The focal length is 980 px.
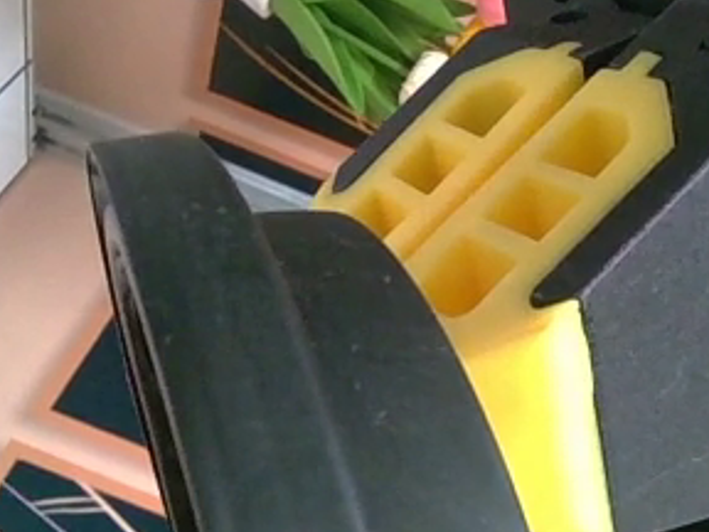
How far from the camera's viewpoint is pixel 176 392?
0.223 ft

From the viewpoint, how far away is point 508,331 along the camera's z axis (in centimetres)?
9.8

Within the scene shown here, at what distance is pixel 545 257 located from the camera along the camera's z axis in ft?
0.334

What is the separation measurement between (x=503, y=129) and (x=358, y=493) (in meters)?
0.069

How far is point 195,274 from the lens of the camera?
75 mm

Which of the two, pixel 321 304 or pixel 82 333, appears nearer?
pixel 321 304

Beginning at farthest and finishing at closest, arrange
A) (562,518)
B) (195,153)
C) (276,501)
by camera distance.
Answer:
(562,518)
(195,153)
(276,501)

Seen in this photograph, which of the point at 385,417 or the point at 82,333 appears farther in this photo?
the point at 82,333

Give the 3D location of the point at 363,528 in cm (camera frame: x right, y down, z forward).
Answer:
(0.1, 1.7, 6.3)

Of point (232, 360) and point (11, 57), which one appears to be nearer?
point (232, 360)

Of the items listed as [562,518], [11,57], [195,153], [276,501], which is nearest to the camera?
[276,501]

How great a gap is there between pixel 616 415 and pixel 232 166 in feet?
2.476

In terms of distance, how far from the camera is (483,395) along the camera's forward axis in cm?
10.2

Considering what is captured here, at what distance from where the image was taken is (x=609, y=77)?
0.116 meters

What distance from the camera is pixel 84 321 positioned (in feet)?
2.478

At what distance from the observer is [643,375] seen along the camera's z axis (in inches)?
4.11

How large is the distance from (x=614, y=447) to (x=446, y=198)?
36mm

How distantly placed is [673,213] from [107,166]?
0.184ft

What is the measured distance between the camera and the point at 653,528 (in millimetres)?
117

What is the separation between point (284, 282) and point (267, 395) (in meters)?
0.012

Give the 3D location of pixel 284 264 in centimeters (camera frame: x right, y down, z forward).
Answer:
(-0.6, 0.0, 8.4)

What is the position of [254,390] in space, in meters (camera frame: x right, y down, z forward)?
(-0.007, 0.008, 0.068)
